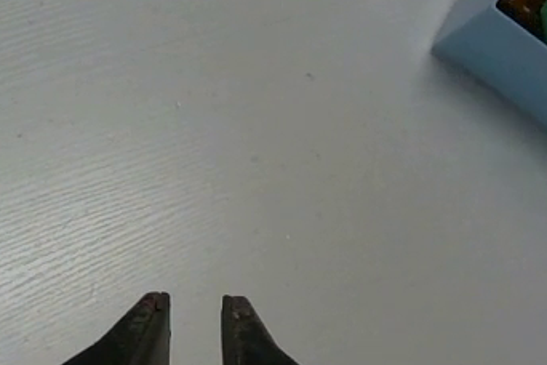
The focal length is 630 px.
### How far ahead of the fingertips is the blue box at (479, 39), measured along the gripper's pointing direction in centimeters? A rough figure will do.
27

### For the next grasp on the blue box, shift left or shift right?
right

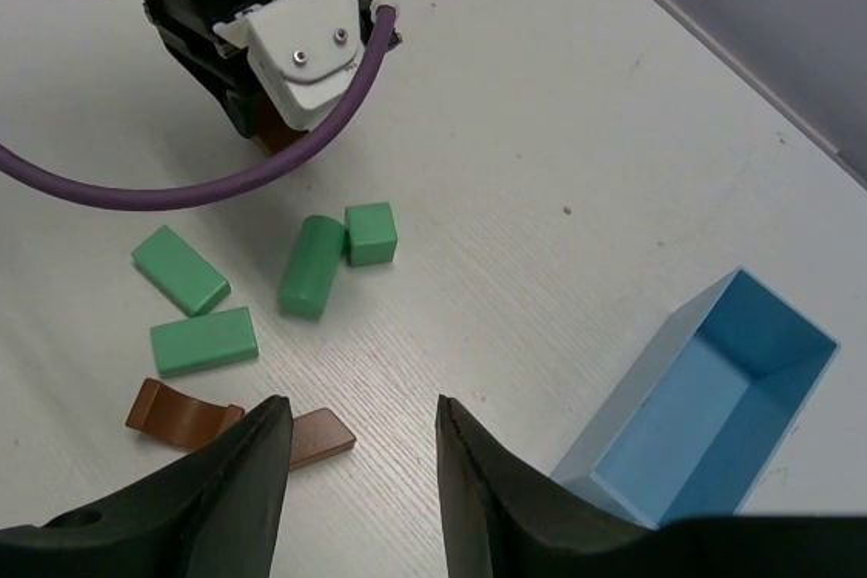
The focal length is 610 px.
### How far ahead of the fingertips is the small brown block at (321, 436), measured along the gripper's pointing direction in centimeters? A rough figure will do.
9

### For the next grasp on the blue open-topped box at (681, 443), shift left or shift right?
right

